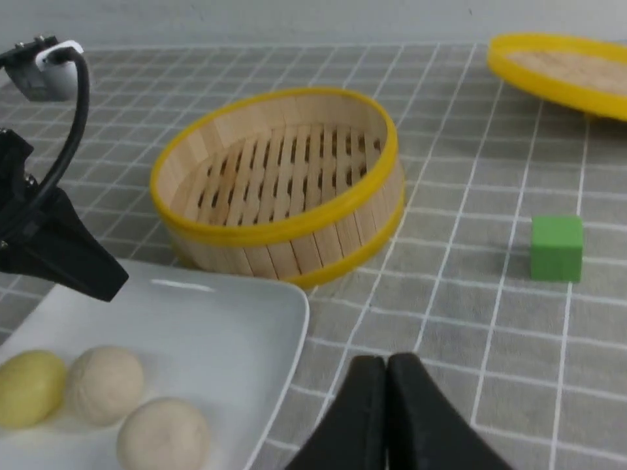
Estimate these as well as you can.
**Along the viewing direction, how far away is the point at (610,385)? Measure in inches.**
14.0 in

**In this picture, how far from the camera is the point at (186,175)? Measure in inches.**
23.0 in

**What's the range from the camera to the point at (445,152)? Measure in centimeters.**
58.7 cm

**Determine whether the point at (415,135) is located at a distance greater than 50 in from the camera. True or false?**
False

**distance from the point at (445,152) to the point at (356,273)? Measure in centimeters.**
18.3 cm

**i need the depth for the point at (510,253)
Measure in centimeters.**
46.0 cm

